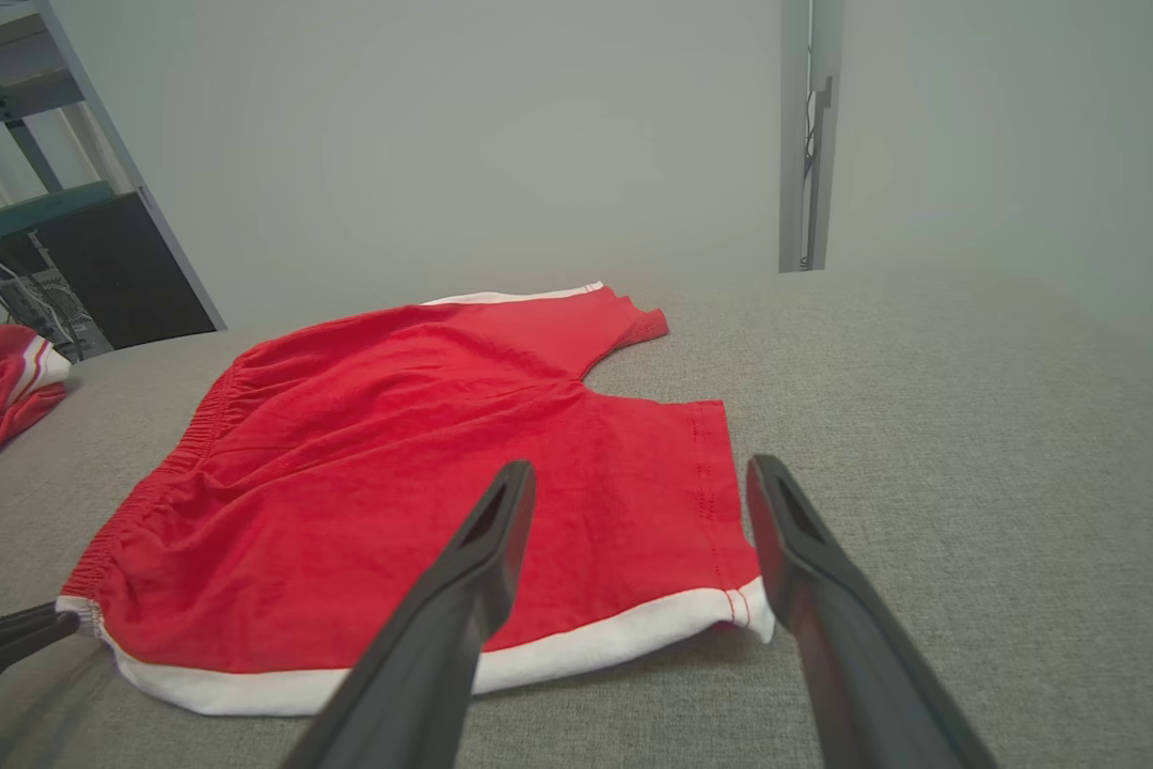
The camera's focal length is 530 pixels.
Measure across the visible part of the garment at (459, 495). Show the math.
True size ≈ 29.2 cm
Edges: (74, 567), (731, 446)
Size in the image = √((731 − 74)² + (567 − 446)²) = 668 px
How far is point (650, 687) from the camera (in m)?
0.185
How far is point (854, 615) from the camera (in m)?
0.070
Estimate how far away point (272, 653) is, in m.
0.202
